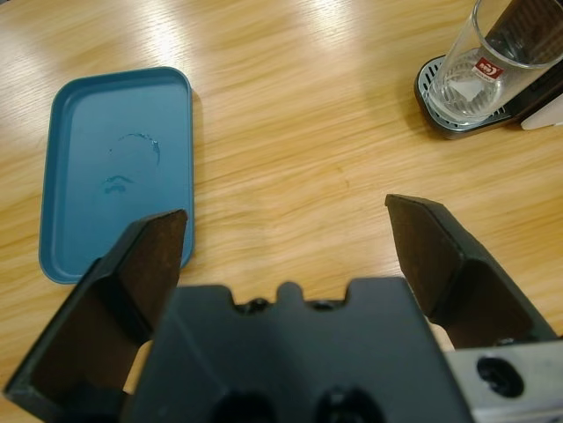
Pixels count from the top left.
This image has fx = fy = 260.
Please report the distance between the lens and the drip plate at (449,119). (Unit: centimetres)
Around 25.0 centimetres.
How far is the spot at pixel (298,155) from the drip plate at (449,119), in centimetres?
Around 15.0 centimetres.
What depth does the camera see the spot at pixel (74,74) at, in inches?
Around 12.5 inches.
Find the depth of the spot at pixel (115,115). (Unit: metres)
Around 0.304 metres.
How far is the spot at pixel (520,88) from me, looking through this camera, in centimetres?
Around 19.6 centimetres.
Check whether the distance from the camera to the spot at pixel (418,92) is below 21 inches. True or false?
True.
